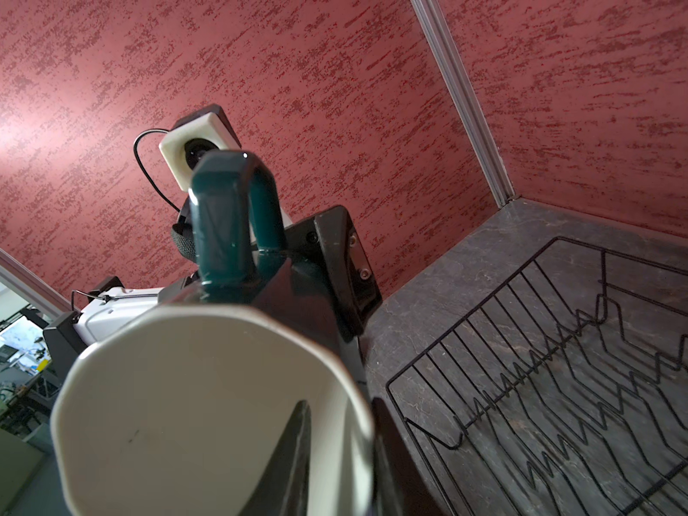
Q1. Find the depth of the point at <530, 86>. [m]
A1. It's roughly 0.527 m from the lens.

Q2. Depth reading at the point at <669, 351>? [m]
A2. 0.367 m, roughly.

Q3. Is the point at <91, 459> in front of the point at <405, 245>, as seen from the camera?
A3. Yes

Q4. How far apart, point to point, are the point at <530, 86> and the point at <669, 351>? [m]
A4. Best guess: 0.431 m.

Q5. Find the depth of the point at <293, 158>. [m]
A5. The camera is 0.659 m from the point at <293, 158>.

